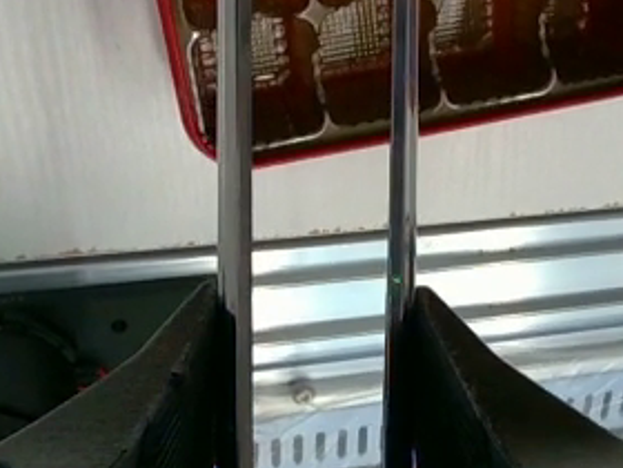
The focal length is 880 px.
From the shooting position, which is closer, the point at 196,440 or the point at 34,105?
the point at 196,440

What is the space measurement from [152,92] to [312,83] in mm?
69

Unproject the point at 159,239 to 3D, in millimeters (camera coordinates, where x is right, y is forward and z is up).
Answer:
(-64, 371, -2)

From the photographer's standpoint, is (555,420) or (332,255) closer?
(555,420)

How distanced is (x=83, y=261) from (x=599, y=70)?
0.221m

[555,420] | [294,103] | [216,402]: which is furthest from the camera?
[294,103]

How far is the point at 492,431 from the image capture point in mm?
85

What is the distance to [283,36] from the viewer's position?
321 mm

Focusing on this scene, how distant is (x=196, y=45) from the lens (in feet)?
0.937

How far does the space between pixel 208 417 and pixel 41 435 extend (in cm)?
2.7

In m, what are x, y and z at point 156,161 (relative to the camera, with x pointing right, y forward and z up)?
(-0.062, 0.355, 0.029)

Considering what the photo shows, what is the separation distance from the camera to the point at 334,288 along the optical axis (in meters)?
0.399

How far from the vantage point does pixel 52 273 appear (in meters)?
0.368

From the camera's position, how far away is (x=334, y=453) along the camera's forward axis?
441 mm

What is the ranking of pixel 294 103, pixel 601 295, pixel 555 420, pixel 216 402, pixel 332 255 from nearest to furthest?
pixel 555 420 < pixel 216 402 < pixel 294 103 < pixel 332 255 < pixel 601 295

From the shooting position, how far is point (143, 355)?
0.112 m

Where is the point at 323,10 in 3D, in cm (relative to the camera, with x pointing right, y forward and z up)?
(0.5, 32.2, 8.3)

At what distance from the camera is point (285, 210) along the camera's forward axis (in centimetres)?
37.7

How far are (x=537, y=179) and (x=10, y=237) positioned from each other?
22.9cm

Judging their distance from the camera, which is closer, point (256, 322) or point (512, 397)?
point (512, 397)

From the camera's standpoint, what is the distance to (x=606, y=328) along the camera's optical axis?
0.440 metres

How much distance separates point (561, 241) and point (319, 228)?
0.119 metres
